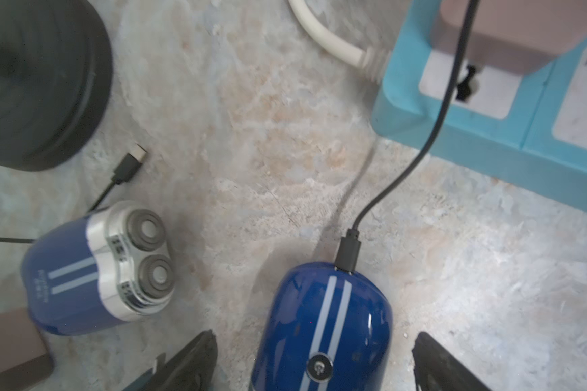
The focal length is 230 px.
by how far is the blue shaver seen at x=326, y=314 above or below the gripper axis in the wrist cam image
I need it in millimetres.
16 up
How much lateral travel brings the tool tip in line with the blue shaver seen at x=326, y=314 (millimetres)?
5 to the right
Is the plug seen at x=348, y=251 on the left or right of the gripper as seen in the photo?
right
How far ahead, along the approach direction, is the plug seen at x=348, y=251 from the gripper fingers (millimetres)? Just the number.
19
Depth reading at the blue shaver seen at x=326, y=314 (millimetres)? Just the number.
86
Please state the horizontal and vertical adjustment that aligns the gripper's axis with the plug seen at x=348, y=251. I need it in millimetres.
15 to the right and 28 up
